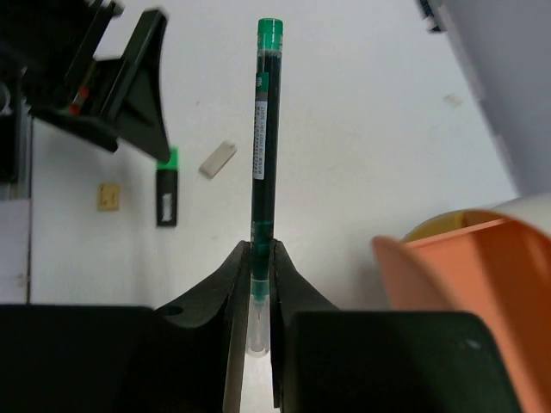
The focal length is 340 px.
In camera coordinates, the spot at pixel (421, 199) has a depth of 50.7 cm.
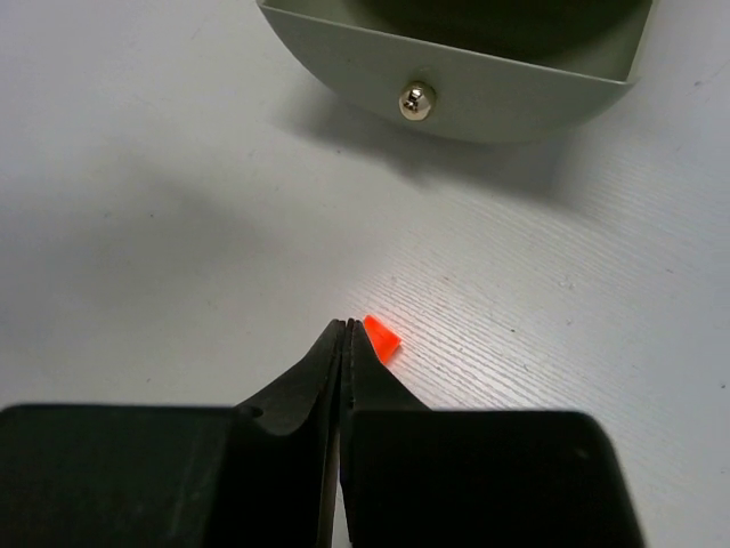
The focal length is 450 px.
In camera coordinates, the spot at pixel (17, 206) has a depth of 36.7 cm.
